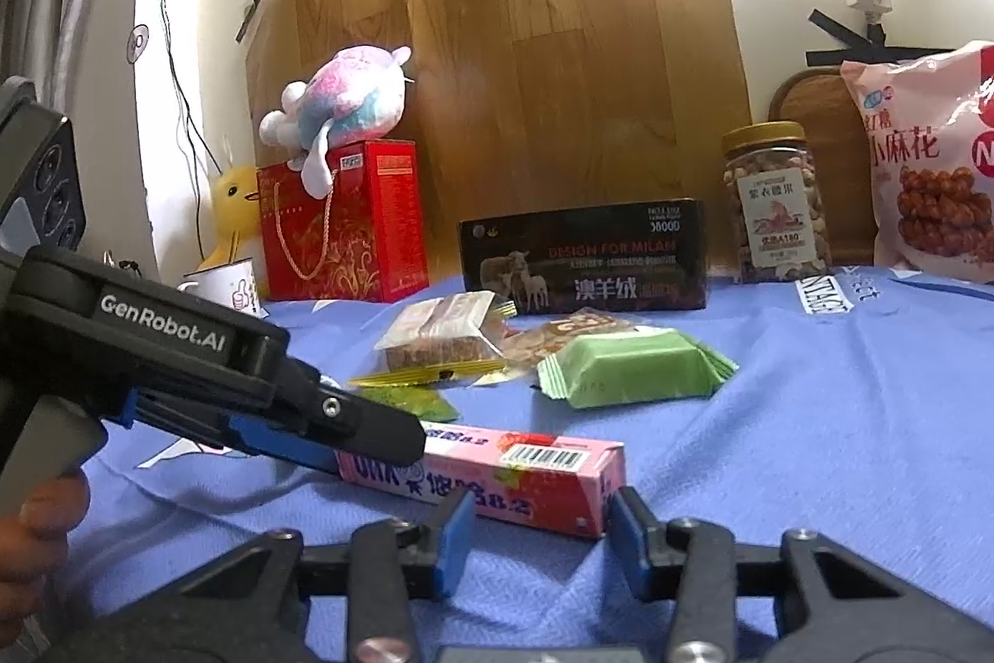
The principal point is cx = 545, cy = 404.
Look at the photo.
Q1. Estimate the offset from the camera to the plush toy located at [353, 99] in centimeters, expressed along x right, y down, z forward.
A1. -21.5, -31.5, 52.9

Q2. Camera-frame coordinates of the small green packet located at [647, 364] (x right, y down, z forward), in centimeters?
A2. 4.9, -0.4, 23.9

Q3. x, y, z in centimeters of the white mug relative to the camera (x right, y down, z forward)?
A3. -35.3, -9.8, 52.9

